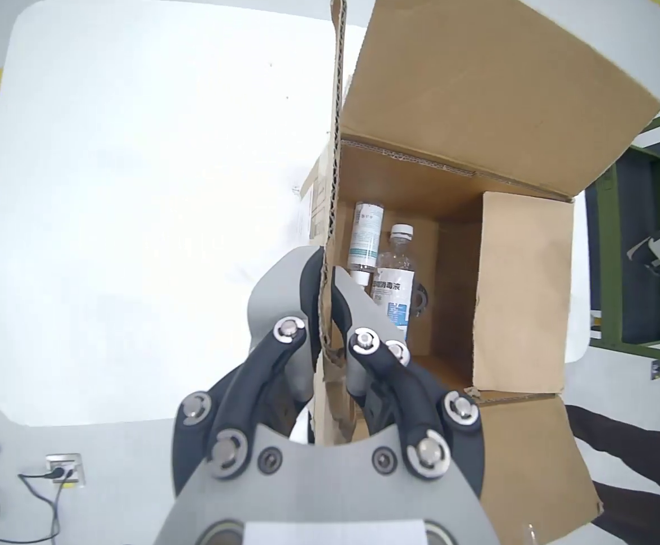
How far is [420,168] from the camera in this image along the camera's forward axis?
0.808 feet

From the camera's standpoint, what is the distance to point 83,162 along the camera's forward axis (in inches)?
13.05

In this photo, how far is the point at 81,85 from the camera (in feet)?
1.085

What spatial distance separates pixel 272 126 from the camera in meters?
0.387

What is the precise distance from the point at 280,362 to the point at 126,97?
1.492ft

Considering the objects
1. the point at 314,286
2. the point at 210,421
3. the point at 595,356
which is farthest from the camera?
the point at 595,356

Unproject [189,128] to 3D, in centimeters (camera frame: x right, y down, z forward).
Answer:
(-19.4, -19.8, 36.2)

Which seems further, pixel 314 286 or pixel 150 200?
pixel 150 200

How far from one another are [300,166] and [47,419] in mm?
475

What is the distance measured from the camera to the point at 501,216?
0.269 m

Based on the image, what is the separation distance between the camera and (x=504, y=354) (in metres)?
0.261

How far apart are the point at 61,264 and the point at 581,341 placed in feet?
2.902

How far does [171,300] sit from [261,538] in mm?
365

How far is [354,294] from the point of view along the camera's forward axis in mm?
109

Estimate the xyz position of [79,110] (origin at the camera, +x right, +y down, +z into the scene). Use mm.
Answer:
(-332, -215, 330)

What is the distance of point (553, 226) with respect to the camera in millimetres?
266

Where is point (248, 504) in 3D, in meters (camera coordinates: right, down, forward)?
(-0.016, 0.046, 0.052)

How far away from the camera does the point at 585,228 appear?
1.710ft

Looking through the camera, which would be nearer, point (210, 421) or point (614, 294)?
point (210, 421)

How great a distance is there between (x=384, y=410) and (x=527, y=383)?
0.847ft

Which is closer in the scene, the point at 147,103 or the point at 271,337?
the point at 271,337

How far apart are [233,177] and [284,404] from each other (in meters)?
0.358

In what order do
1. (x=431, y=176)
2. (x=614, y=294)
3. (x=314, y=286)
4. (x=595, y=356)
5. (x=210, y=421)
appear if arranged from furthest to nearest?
(x=595, y=356) → (x=614, y=294) → (x=431, y=176) → (x=314, y=286) → (x=210, y=421)
